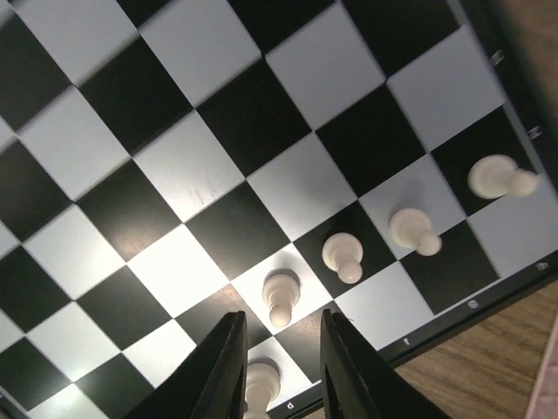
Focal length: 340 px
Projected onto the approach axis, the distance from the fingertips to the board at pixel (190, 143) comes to 5.6cm.
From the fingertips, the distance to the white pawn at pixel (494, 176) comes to 9.4cm.
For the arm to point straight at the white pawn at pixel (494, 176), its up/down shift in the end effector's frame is 3.0cm up.
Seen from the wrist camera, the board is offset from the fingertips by 3.5cm to the left.
